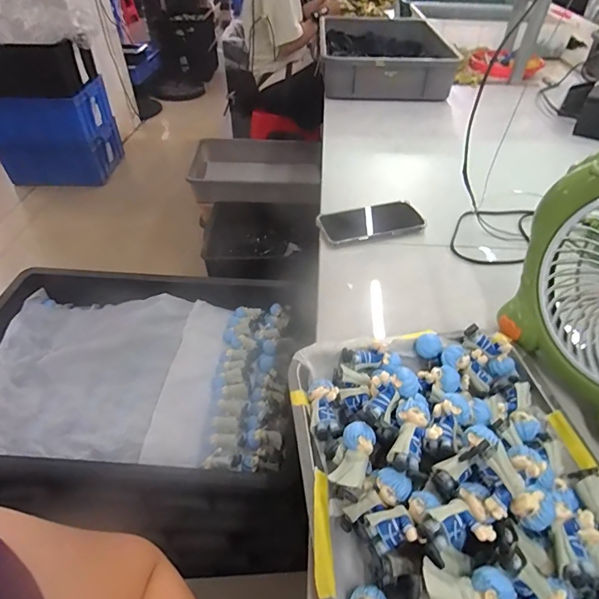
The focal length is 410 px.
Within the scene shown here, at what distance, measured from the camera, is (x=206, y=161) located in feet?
5.312

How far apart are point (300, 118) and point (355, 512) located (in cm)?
183.0

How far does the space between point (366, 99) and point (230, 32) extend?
1391 mm

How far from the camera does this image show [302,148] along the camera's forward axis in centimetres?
171.2

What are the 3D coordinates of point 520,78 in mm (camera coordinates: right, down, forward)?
(617, -617, 1130)

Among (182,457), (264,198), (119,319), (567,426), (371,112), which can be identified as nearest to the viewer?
(567,426)

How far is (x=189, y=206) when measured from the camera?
2.178 m

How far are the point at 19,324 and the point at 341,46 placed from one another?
3.982 feet

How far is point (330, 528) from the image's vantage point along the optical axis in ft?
1.084

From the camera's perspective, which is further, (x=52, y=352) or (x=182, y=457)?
(x=52, y=352)

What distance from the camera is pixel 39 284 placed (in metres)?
0.830

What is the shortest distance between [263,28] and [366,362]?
4.959ft

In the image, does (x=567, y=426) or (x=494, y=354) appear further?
(x=494, y=354)

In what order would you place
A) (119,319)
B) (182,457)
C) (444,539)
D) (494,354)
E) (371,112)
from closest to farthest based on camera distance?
(444,539) → (494,354) → (182,457) → (119,319) → (371,112)

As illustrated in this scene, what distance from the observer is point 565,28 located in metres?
1.312

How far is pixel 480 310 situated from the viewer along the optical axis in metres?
0.574

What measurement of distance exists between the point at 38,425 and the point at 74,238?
69.69 inches

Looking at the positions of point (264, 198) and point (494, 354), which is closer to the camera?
point (494, 354)

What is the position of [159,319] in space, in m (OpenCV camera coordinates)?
(-0.267, 0.039, 0.783)

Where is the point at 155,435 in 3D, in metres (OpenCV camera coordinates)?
(-0.223, 0.212, 0.637)

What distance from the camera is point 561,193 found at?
15.49 inches

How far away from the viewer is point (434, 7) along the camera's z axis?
1.564m

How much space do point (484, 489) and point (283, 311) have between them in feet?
1.888
